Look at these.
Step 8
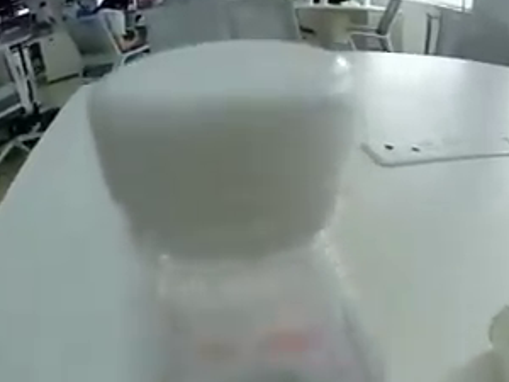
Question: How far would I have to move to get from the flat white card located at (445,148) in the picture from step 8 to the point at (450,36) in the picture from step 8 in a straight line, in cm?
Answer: approx. 193.0 centimeters

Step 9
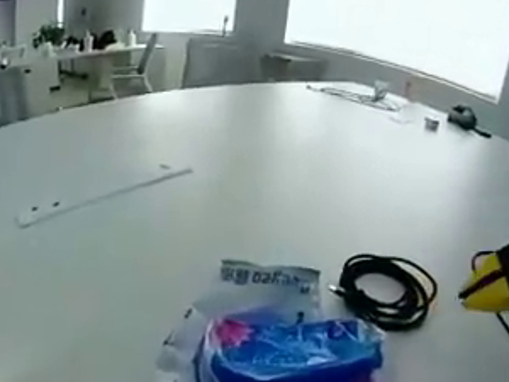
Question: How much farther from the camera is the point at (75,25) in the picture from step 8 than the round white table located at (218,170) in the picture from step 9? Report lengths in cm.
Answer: 155.7 centimeters

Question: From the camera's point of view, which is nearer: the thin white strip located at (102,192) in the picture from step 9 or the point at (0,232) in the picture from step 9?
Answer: the point at (0,232) in the picture from step 9

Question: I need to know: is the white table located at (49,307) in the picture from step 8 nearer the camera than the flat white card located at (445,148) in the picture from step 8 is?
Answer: yes

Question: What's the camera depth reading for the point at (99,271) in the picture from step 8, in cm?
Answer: approx. 26.5 centimeters

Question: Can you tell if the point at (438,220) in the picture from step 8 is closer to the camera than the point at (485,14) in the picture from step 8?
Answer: yes

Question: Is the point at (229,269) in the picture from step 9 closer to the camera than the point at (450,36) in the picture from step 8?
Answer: yes

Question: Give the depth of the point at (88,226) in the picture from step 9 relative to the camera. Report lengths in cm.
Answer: approx. 42.1 centimeters

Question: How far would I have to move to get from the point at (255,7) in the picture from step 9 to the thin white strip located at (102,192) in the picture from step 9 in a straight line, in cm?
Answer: approx. 301.5 centimeters

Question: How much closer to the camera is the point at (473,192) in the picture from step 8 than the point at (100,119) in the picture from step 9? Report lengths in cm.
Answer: 53.6 centimeters

